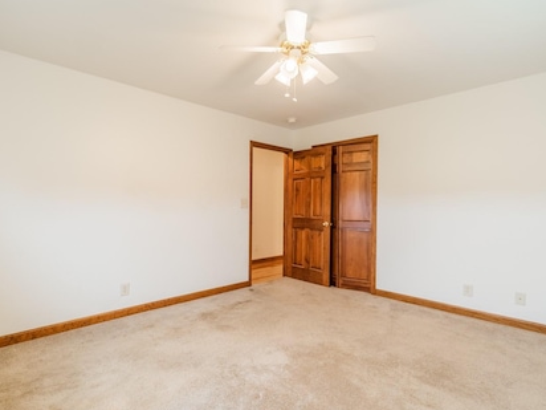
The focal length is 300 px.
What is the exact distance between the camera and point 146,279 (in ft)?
11.3

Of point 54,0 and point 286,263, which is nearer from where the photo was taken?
point 54,0

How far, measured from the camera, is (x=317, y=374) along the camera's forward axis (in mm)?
2203

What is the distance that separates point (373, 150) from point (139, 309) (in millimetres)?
3674

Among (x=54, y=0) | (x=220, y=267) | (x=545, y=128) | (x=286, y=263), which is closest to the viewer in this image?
(x=54, y=0)

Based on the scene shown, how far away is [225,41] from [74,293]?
276 centimetres

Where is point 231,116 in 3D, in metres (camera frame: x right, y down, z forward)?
(-0.64, -1.28, 4.38)

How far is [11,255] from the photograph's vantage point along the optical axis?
8.19 ft

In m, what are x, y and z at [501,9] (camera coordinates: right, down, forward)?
(1.50, -1.29, 2.14)

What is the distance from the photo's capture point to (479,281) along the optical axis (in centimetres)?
352

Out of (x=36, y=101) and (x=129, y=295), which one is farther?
(x=129, y=295)

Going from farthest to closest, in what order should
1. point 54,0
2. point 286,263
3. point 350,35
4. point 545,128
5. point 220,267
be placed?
point 286,263
point 220,267
point 545,128
point 350,35
point 54,0

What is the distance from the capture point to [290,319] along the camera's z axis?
3321 millimetres

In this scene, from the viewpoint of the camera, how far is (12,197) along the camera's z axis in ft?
8.28

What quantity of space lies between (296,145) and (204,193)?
2.04 m

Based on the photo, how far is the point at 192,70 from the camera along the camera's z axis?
2.94m

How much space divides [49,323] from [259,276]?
320cm

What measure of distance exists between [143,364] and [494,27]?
3643 millimetres

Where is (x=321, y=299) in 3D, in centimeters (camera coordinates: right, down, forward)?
(62, 127, 406)

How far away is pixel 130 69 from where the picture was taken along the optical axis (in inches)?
115

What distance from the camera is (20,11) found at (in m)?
2.00

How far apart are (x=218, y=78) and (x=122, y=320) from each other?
2752 mm
